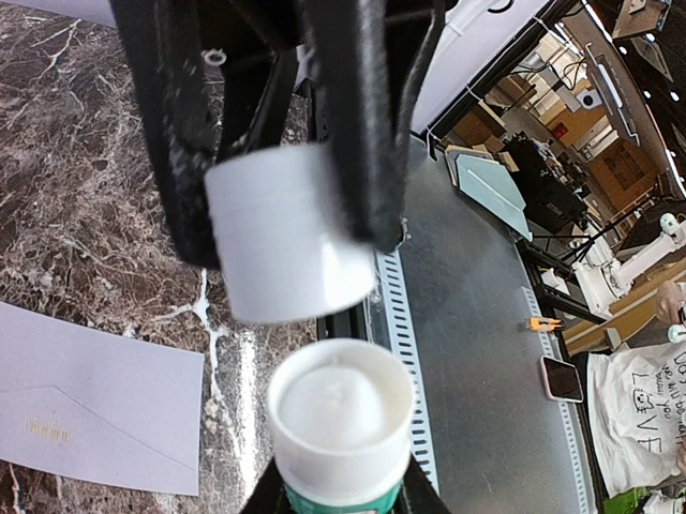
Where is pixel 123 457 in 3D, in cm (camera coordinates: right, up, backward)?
(-14.1, -13.4, -19.5)

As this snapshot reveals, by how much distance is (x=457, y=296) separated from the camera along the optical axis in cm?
49.9

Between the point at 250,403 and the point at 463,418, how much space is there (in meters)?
0.252

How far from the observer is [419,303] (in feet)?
1.456

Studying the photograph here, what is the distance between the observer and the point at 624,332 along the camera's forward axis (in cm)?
150.4

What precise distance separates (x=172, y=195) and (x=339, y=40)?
1.25 inches

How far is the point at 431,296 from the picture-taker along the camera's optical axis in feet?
1.528

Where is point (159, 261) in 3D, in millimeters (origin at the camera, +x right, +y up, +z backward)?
(-150, -3, -292)

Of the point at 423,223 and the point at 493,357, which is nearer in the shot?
the point at 493,357

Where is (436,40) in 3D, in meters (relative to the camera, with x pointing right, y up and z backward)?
(0.023, 0.050, -0.072)

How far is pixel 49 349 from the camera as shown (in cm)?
20.1

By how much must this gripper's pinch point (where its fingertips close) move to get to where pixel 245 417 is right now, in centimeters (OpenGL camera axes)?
(-7.1, -6.9, -16.9)

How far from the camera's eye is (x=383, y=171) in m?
0.042

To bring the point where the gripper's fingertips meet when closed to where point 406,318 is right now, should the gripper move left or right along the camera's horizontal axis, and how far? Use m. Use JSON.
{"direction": "right", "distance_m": 0.081}

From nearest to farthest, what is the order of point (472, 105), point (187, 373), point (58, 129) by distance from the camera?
point (187, 373) → point (58, 129) → point (472, 105)

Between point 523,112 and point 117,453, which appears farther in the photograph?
point 523,112

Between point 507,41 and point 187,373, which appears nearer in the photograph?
point 187,373

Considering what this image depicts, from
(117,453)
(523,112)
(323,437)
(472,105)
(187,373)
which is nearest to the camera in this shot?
(323,437)

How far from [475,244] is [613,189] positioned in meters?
5.269

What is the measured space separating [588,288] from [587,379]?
0.811 feet

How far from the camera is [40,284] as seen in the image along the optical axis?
0.220m

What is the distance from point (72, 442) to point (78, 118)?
12.69 inches

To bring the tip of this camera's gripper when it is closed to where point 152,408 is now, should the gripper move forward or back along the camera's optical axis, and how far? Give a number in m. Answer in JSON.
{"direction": "forward", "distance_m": 0.132}

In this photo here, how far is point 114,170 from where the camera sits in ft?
1.015

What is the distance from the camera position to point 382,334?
38.4 centimetres

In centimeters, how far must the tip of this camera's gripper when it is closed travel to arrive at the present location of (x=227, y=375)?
20.4

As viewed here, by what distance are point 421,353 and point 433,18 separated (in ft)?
1.229
